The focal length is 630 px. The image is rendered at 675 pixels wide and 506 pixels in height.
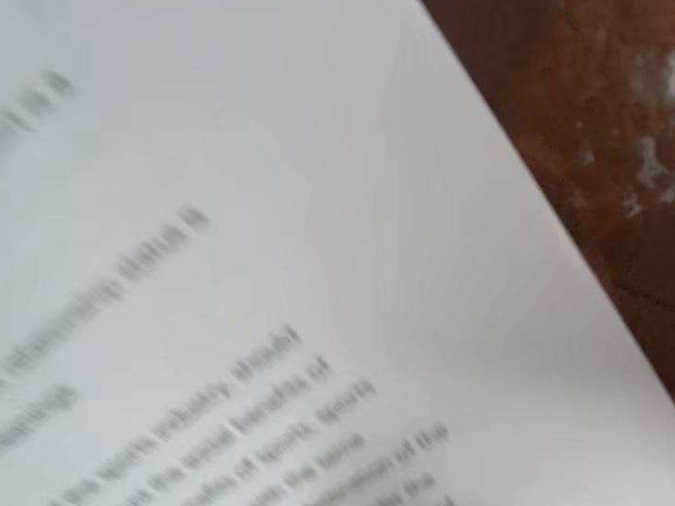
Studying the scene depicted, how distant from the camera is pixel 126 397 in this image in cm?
12.3

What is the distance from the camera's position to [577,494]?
0.100 meters

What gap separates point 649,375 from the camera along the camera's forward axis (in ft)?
0.307

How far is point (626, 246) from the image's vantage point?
96 millimetres

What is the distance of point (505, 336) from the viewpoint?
0.334 ft

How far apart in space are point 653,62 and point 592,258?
30 millimetres

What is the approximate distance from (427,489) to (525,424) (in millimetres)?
23

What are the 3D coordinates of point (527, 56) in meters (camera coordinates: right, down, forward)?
(0.031, -0.030, 0.101)

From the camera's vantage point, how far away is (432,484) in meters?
0.113

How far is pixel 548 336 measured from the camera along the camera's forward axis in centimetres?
9.8

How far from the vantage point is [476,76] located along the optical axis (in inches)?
4.21

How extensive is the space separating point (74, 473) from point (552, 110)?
10.3 centimetres

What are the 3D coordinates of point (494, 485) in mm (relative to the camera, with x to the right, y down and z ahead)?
(28, 39, 108)

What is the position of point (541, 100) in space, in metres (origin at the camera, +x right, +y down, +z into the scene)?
(0.033, -0.023, 0.101)

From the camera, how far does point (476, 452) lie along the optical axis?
0.355 ft
